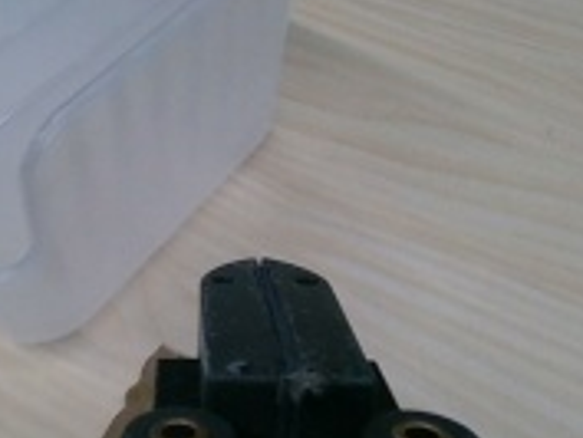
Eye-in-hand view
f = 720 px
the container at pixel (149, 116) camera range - 18.4 cm
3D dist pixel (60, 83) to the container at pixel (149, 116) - 11.6 cm
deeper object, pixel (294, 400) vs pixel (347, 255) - Pixel (347, 255)
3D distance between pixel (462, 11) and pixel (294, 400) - 27.4 cm
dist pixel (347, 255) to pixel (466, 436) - 16.7 cm
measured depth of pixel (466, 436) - 7.4 cm
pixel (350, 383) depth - 7.8 cm
